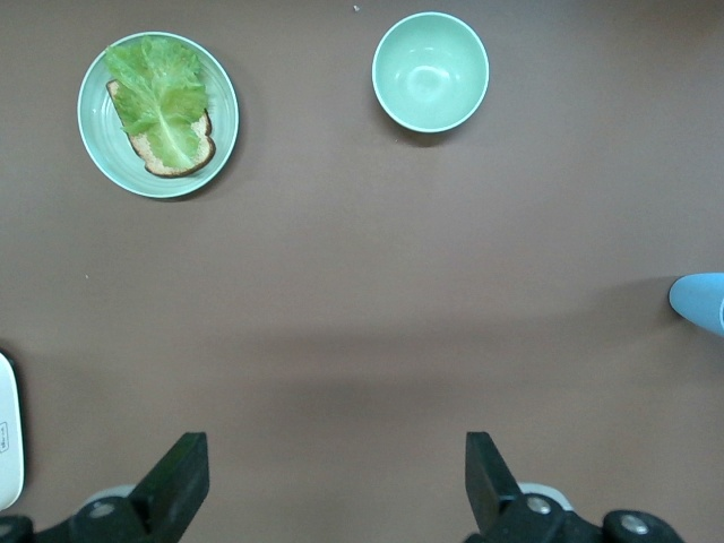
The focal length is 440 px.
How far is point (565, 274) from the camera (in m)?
0.576
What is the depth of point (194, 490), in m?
0.139
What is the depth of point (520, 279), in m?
0.577
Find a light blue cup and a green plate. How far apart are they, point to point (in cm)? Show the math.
Light blue cup: pixel (695, 294), depth ≈ 52.8 cm
Green plate: pixel (106, 141), depth ≈ 55.2 cm
Offset across the image ≈ 75.4 cm
Depth offset = 55.2 − 52.8 = 2.4 cm
Total distance = √(offset across the image² + depth offset²) = √(75.4² + 2.4²) = 75.4 cm
